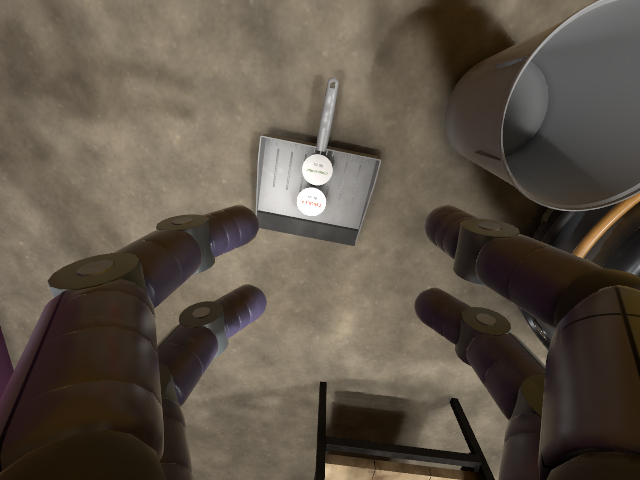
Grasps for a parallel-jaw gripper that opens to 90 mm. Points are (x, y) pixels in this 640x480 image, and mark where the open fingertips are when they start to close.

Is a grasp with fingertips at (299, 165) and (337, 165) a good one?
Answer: Yes

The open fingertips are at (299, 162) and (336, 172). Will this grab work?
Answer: Yes

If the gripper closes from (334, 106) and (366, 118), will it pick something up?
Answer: No

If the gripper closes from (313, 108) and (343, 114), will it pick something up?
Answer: Yes

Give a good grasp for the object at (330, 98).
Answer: [[316, 113], [338, 118]]

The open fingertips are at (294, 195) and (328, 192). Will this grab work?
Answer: Yes

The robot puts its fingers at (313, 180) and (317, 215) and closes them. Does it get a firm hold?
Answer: No

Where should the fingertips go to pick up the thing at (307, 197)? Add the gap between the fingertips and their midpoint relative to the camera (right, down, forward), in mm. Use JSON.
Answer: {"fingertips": [[294, 193], [330, 202]], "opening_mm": 83, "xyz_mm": [-17, -94, 681]}

